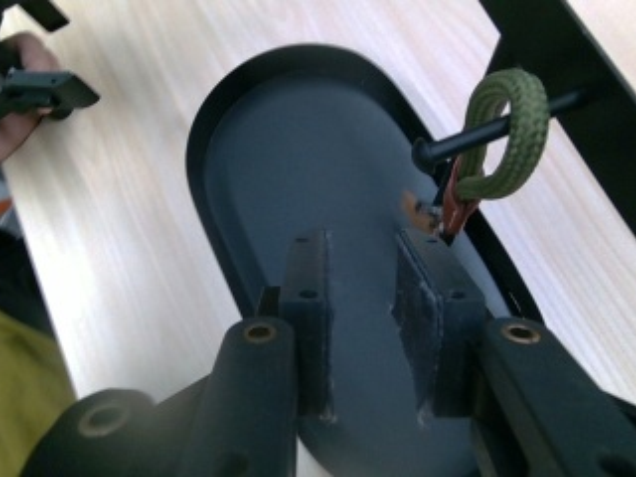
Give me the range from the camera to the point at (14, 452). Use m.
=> 0.31
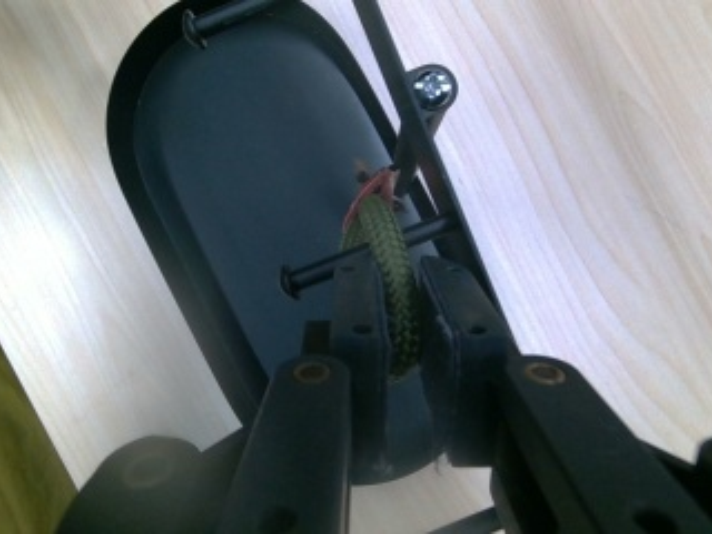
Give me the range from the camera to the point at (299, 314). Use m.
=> 0.30
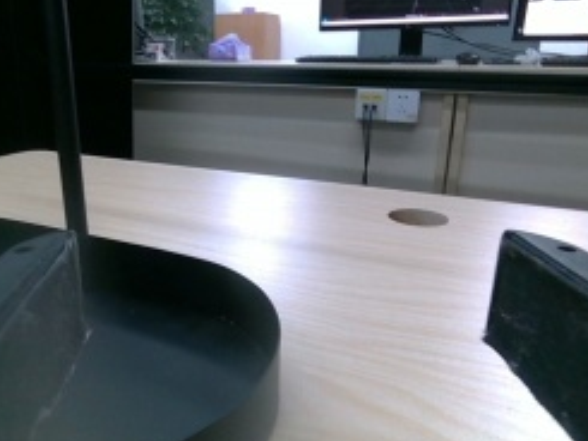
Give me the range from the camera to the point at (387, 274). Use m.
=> 0.34
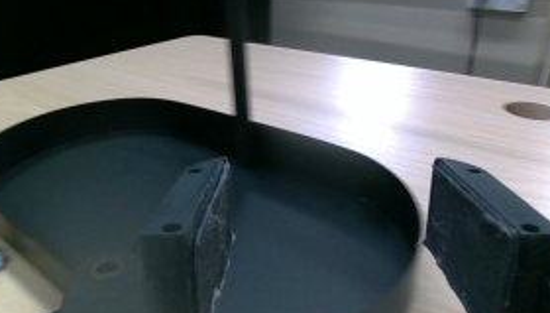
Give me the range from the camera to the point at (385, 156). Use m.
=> 0.32
